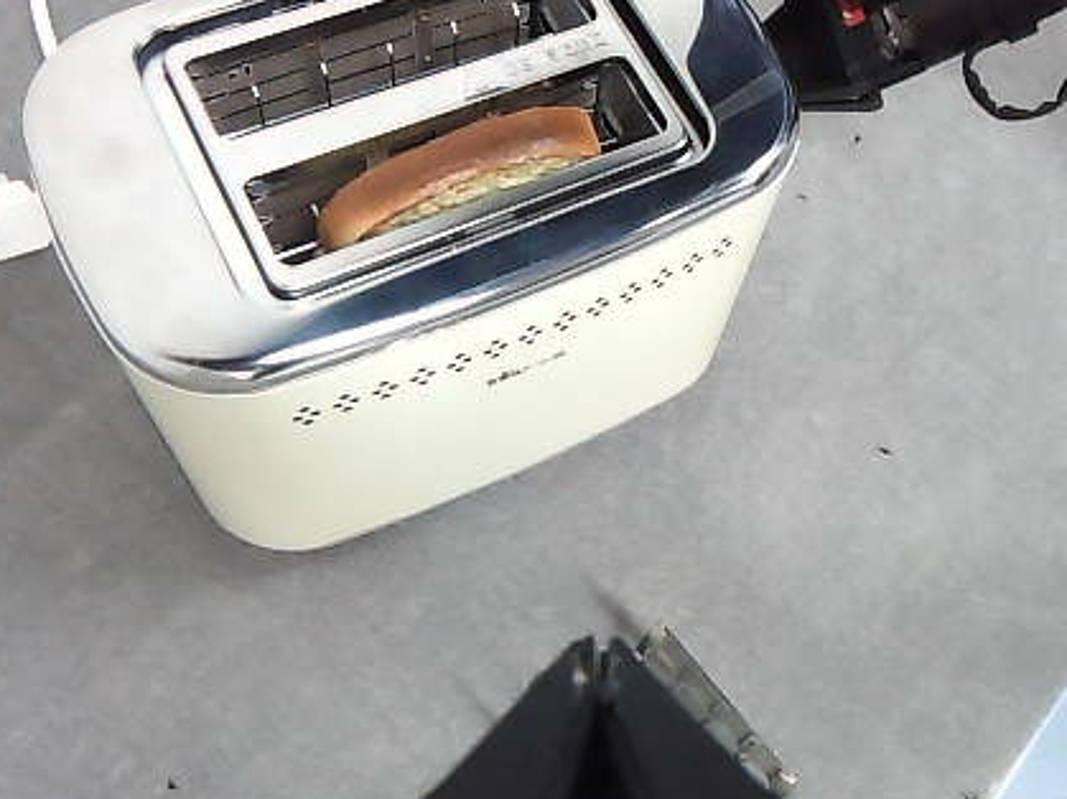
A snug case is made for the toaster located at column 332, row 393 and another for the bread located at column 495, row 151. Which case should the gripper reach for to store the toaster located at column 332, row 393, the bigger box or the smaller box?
The bigger box.
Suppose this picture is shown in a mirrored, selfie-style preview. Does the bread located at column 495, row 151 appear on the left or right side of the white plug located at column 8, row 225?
Left.
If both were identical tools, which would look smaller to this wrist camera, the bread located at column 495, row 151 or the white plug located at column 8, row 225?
The white plug.
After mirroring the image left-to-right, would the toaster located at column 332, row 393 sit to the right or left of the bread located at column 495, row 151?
Right.
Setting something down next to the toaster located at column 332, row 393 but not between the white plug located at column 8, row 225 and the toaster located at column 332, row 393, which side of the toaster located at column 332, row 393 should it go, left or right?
Right.
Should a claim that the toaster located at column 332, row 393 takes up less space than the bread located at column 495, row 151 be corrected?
Yes.
